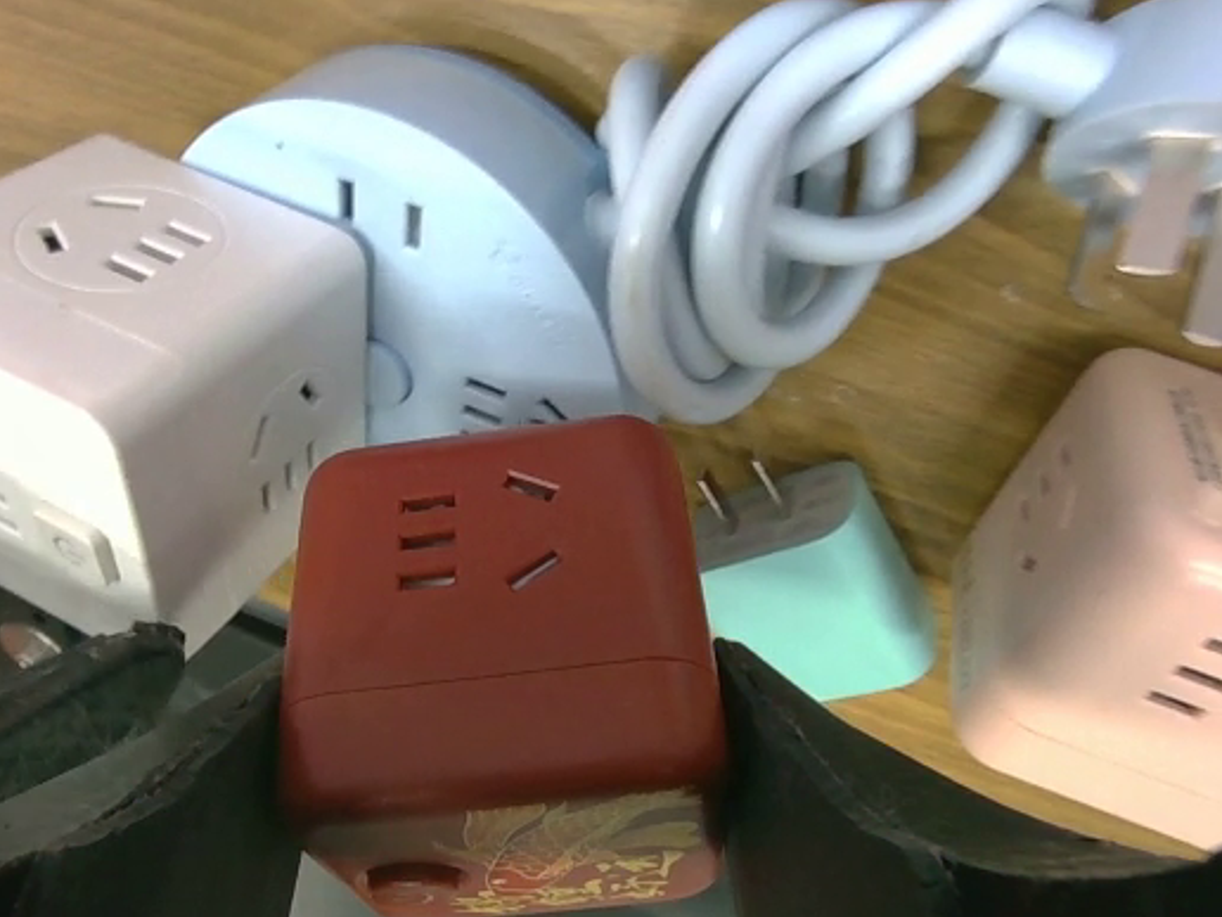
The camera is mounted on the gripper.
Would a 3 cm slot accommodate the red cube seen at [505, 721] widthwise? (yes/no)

No.

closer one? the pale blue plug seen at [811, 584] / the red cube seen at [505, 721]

The red cube.

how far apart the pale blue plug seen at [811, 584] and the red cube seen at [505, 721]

0.095 m.

